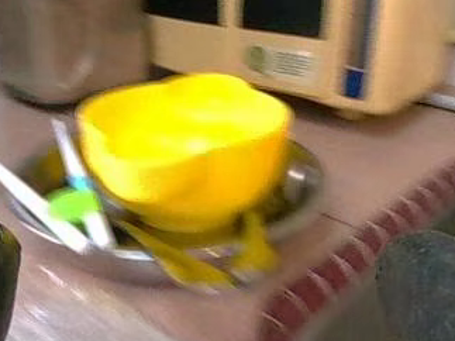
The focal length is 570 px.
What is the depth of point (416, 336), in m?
0.088
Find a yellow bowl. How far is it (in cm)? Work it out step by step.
Position in the image: (203, 172)
Edges: (90, 168), (286, 140)
Apparent size = sqrt((286 - 90)**2 + (168 - 140)**2) = 198 px
Real size ~ 9.2 cm
Depth = focal length * real size / apparent size = 570 * 9.2 / 198 = 26.5 cm
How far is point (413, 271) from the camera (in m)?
0.088
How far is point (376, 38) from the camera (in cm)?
35.1
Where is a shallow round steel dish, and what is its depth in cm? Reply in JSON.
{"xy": [288, 210], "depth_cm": 26.2}
